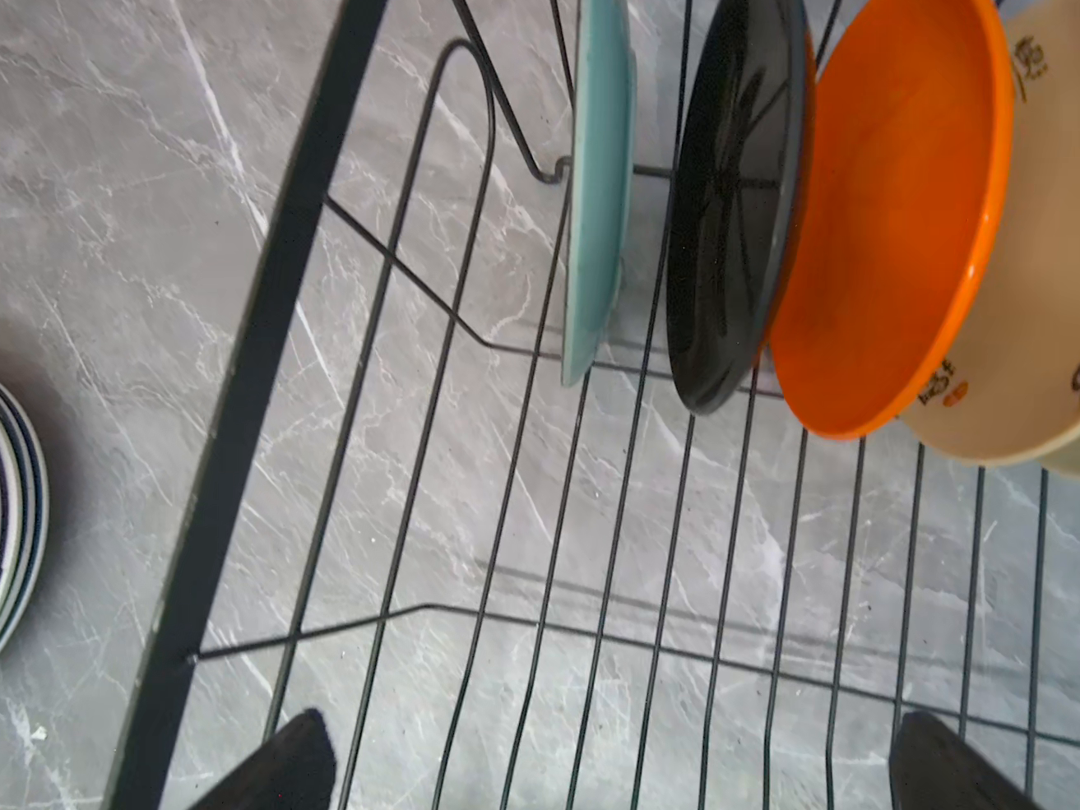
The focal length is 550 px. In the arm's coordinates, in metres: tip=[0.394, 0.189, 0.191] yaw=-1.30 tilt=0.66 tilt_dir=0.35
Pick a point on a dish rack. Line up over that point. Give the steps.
Dish rack: pixel (746, 654)
Going straight down, the gripper lands at: (636, 612)
Gap right in the picture ~ 0.052 m
Gap up in the picture ~ -0.019 m
Picture right, in the arm's axes = (cos(yaw), sin(yaw)) = (cos(-1.30), sin(-1.30)) = (0.267, -0.964)
Picture up, in the arm's axes = (-sin(yaw), cos(yaw)) = (0.964, 0.267)
Move = gap right * picture right + gap up * picture up = 0.052 * (0.267, -0.964) + (-0.019) * (0.964, 0.267) = (-0.004, -0.055) m
Target = tip + move = (0.394, 0.189) + (-0.004, -0.055) = (0.390, 0.134) m
Length of the move = sqrt((-0.004)**2 + (-0.055)**2) = 0.055 m
Lined up already (within 0.02 m)? 0.055 >= 0.02, so no
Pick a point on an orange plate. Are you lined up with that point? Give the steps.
Orange plate: pixel (915, 81)
Going straight down, the gripper lands at: (636, 612)
Gap right in the picture ~ 0.099 m
Gap up in the picture ~ 0.174 m
Picture right, in the arm's axes = (cos(yaw), sin(yaw)) = (cos(-1.30), sin(-1.30)) = (0.267, -0.964)
Picture up, in the arm's axes = (-sin(yaw), cos(yaw)) = (0.964, 0.267)
Move = gap right * picture right + gap up * picture up = 0.099 * (0.267, -0.964) + 0.174 * (0.964, 0.267) = (0.194, -0.049) m
Target = tip + move = (0.394, 0.189) + (0.194, -0.049) = (0.588, 0.140) m
Length of the move = sqrt(0.194**2 + (-0.049)**2) = 0.200 m
Lined up (within 0.02 m)? 0.200 >= 0.02, so no
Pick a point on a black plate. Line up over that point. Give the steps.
Black plate: pixel (740, 174)
Going straight down, the gripper lands at: (636, 612)
Gap right in the picture ~ 0.039 m
Gap up in the picture ~ 0.144 m
Picture right, in the arm's axes = (cos(yaw), sin(yaw)) = (cos(-1.30), sin(-1.30)) = (0.267, -0.964)
Picture up, in the arm's axes = (-sin(yaw), cos(yaw)) = (0.964, 0.267)
Move = gap right * picture right + gap up * picture up = 0.039 * (0.267, -0.964) + 0.144 * (0.964, 0.267) = (0.149, 0.001) m
Target = tip + move = (0.394, 0.189) + (0.149, 0.001) = (0.543, 0.190) m
Length of the move = sqrt(0.149**2 + 0.001**2) = 0.149 m
Lined up already (within 0.02 m)? 0.149 >= 0.02, so no
